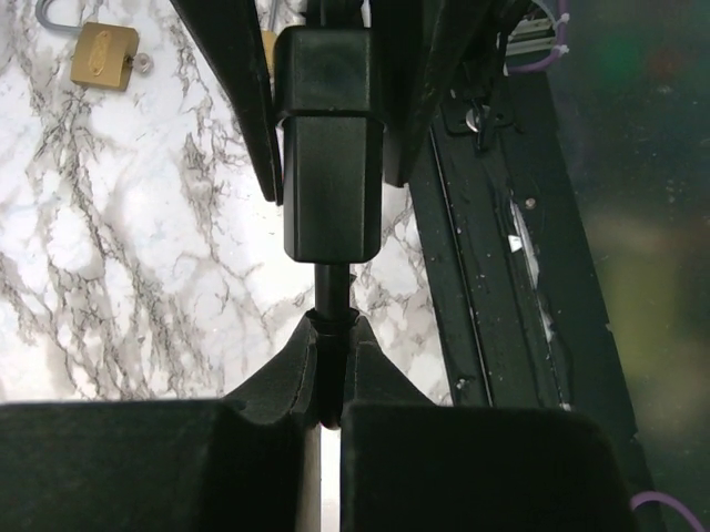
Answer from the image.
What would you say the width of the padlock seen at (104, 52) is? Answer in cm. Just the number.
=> 5.5
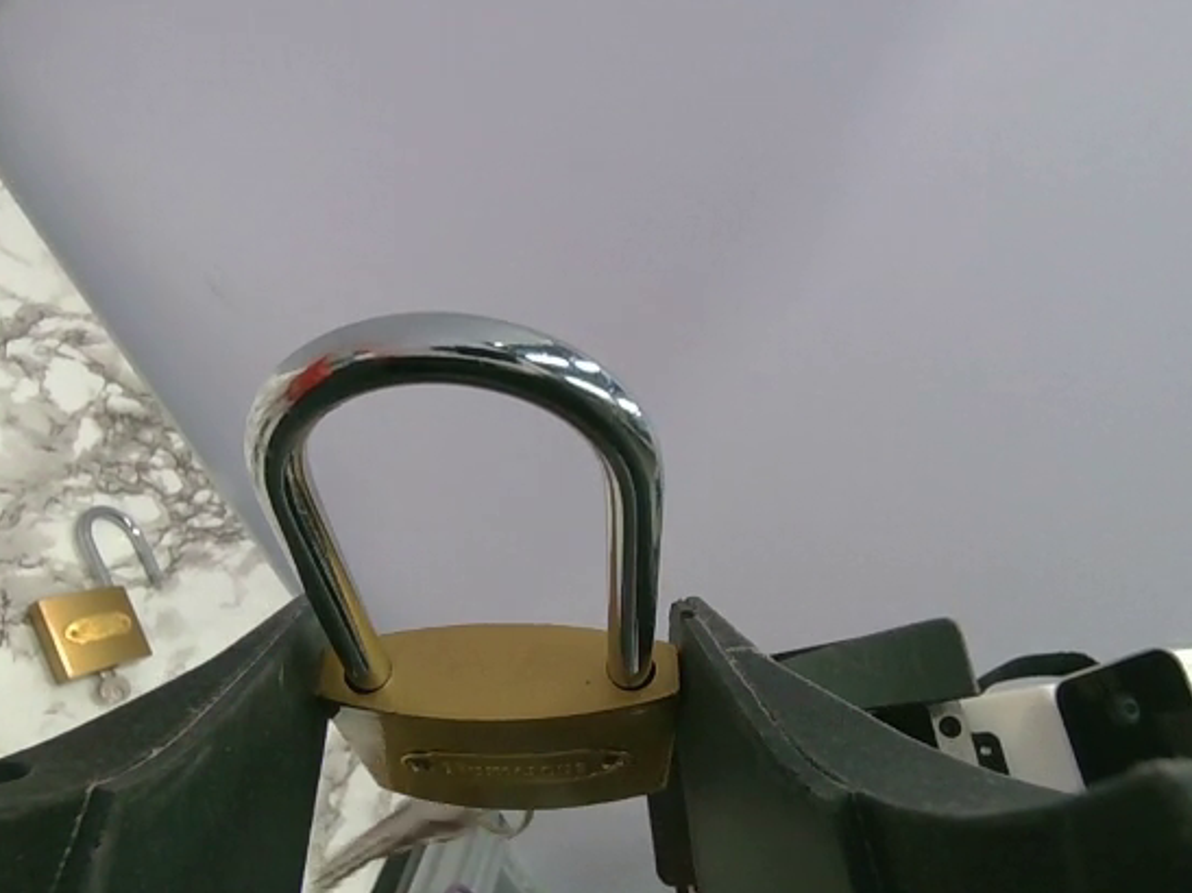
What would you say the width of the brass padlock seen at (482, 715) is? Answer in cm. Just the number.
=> 4.5
